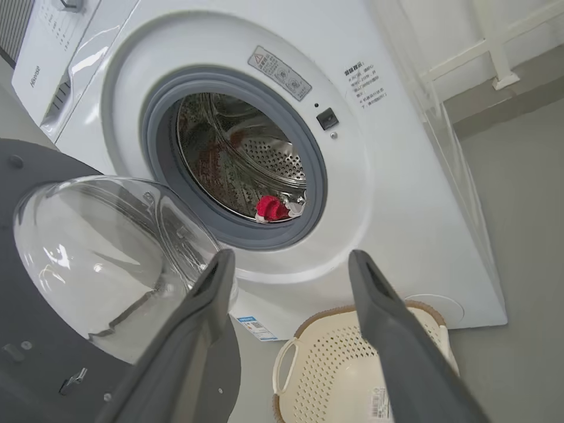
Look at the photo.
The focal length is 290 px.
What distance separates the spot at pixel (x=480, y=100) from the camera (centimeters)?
106.1 cm
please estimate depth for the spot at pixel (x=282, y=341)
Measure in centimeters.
82.1 cm
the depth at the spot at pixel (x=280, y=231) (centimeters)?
57.9 cm
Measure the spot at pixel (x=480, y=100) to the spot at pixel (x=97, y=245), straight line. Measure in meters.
1.262 m
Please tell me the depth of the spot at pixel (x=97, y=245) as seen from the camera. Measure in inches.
12.3 in
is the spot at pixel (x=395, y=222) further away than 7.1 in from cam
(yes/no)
Yes
